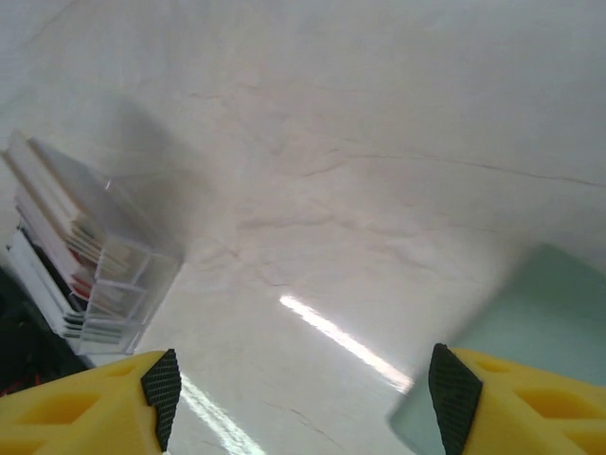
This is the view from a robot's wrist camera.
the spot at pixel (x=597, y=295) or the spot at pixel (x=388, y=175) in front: the spot at pixel (x=597, y=295)
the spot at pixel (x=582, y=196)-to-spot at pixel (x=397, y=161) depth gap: 0.037 m
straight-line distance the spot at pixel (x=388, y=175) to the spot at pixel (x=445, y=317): 0.073 m
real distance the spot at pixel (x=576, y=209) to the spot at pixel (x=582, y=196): 0.006 m
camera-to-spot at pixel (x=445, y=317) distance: 0.172 m
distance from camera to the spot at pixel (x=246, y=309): 0.229 m
